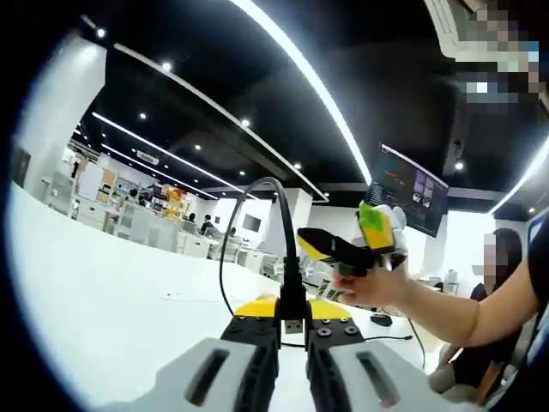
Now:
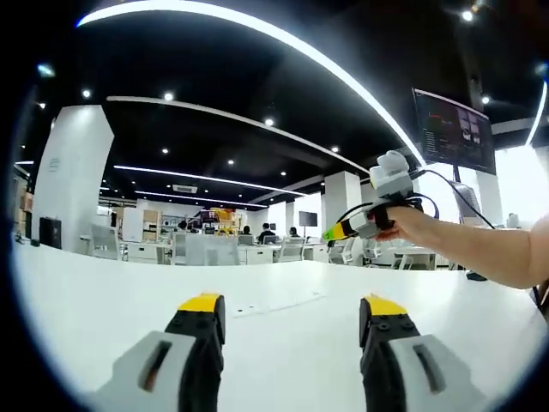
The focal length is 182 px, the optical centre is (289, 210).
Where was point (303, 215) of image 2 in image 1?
[248, 218]
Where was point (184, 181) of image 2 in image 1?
[149, 150]
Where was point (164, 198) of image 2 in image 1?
[125, 160]
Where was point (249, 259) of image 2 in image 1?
[186, 247]
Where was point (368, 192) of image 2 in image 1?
[316, 214]
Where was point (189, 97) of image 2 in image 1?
[184, 73]
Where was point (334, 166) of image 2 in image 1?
[291, 181]
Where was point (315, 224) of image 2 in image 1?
[256, 229]
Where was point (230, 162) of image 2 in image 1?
[197, 147]
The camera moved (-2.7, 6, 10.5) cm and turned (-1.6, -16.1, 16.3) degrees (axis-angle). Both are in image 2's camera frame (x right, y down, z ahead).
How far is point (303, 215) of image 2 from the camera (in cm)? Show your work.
Same point in image 1: (248, 218)
Lens distortion: small
With the camera's turn undone = (248, 218) rotated by (1.6, 16.1, -16.3) degrees = (302, 217)
Parallax in y = 217 - 215 = 2 px, too small to triangulate
Depth ≈ 441.3 cm
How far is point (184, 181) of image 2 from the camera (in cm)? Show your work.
Same point in image 1: (149, 150)
Lens distortion: too large to triangulate
Depth ≈ 516.2 cm
